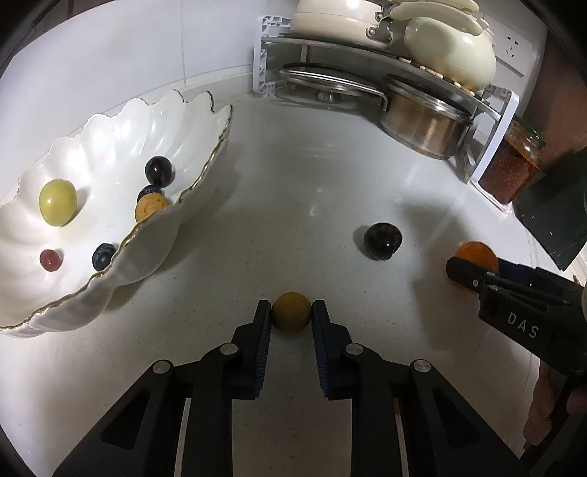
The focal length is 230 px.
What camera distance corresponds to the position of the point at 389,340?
12.4 centimetres

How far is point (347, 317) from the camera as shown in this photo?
0.434 ft

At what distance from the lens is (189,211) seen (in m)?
0.119

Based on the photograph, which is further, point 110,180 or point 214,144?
point 110,180

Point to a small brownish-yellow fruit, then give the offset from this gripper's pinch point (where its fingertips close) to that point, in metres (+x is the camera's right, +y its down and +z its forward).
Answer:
(292, 312), offset (0.001, -0.003, -0.019)

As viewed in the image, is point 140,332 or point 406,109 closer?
point 140,332

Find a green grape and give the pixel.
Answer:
(58,202)

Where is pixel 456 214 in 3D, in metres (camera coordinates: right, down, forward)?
(0.191, -0.040, 0.207)

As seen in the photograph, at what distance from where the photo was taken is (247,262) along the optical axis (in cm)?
15.0

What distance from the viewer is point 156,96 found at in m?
0.246

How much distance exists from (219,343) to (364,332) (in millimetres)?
87

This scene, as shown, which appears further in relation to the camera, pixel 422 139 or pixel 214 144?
pixel 422 139

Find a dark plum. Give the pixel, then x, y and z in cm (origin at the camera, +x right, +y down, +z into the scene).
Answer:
(382, 242), at (6.3, -0.4, 14.6)

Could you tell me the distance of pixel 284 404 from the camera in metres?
0.100

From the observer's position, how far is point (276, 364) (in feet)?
0.370

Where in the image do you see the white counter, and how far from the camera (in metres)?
[294,184], 0.202 metres

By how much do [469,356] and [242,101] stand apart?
0.471 meters

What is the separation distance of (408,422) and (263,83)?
1.509 ft

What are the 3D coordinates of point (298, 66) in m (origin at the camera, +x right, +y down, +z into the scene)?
(0.017, -0.398, 0.374)

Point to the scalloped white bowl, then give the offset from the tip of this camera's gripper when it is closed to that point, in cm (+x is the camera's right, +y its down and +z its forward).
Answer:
(206, 165), offset (-4.3, -7.7, -2.7)

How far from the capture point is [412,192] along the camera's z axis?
8.59 inches
